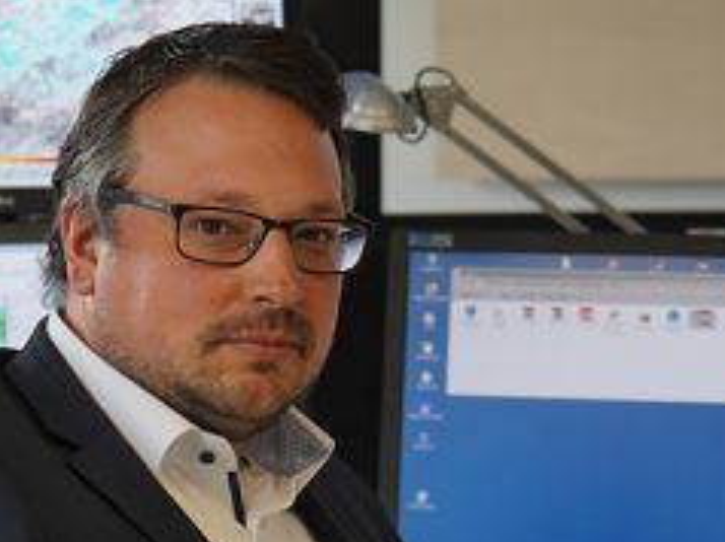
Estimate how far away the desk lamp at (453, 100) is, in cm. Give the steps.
Opposite edges: (342, 94), (646, 231)
True size ≈ 34.0 cm
Size in the image = √((646 − 342)² + (231 − 94)²) = 333 px
Focal length ≈ 2700 px
Depth = focal length × true size ÷ size in the image = 2700 × 34.0 ÷ 333 = 275.7 cm
